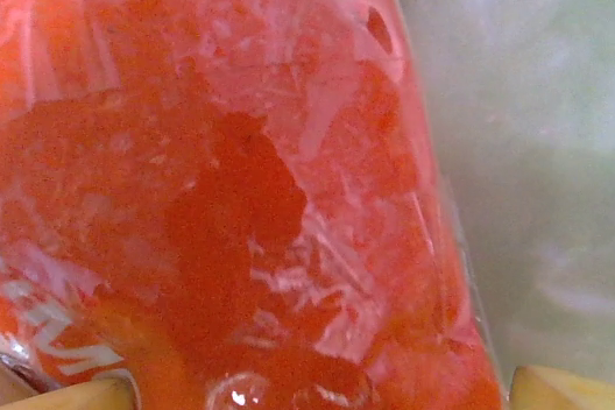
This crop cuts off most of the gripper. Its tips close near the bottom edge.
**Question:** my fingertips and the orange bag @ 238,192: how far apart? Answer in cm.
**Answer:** roughly 4.9 cm

